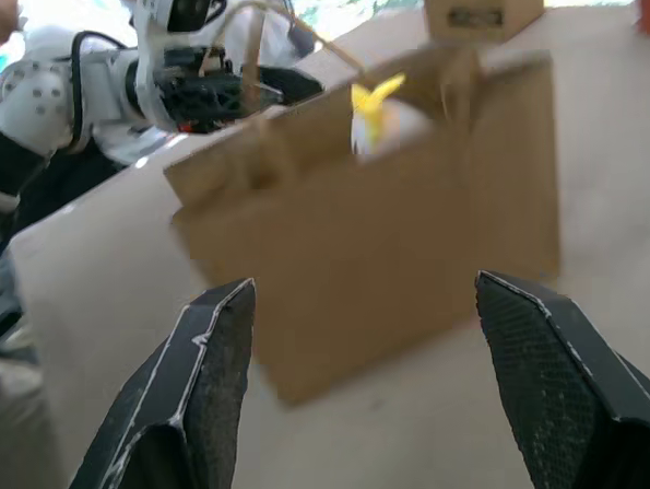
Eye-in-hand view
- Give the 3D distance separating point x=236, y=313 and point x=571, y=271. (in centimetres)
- 24.1 cm
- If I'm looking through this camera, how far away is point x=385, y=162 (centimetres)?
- 19.2 cm
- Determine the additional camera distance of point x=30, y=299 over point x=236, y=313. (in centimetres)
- 37.5 cm
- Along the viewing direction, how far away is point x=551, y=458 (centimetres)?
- 7.0 cm
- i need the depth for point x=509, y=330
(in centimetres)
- 8.6 cm
